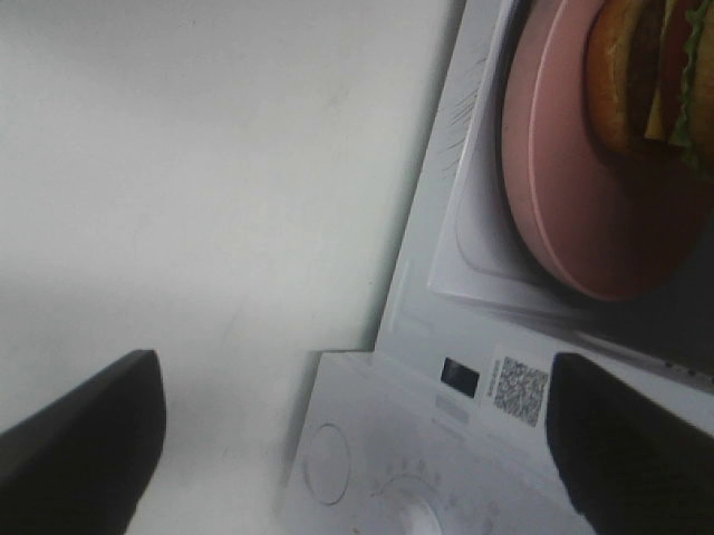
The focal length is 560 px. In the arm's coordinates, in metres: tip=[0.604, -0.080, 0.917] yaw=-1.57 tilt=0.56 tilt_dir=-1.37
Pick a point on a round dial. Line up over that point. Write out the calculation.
Round dial: at (326, 464)
Where the gripper would land: (161, 235)
Gap right in the image ≈ 0.061 m
Gap up in the image ≈ -0.116 m
Image right, in the arm's axes = (cos(yaw), sin(yaw)) = (cos(-1.57), sin(-1.57)) = (0.001, -1.000)
Image up, in the arm's axes = (-sin(yaw), cos(yaw)) = (1.000, 0.001)
Move = gap right · image right + gap up · image up = 0.061 · (0.001, -1.000) + (-0.116) · (1.000, 0.001) = (-0.116, -0.061) m
Goal = tip + move = (0.604, -0.080) + (-0.116, -0.061) = (0.488, -0.141) m
Length of the move = √((-0.116)² + (-0.061)²) = 0.131 m
Lined up before the move (within 0.02 m)? 0.131 ≥ 0.02, so no
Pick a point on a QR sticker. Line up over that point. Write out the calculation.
QR sticker: at (519, 389)
Where the gripper would land: (161, 235)
Gap right in the image ≈ 0.089 m
Gap up in the image ≈ -0.040 m
Image right, in the arm's axes = (cos(yaw), sin(yaw)) = (cos(-1.57), sin(-1.57)) = (0.001, -1.000)
Image up, in the arm's axes = (-sin(yaw), cos(yaw)) = (1.000, 0.001)
Move = gap right · image right + gap up · image up = 0.089 · (0.001, -1.000) + (-0.040) · (1.000, 0.001) = (-0.040, -0.089) m
Goal = tip + move = (0.604, -0.080) + (-0.040, -0.089) = (0.564, -0.169) m
Length of the move = √((-0.040)² + (-0.089)²) = 0.098 m
Lined up before the move (within 0.02 m)? 0.098 ≥ 0.02, so no
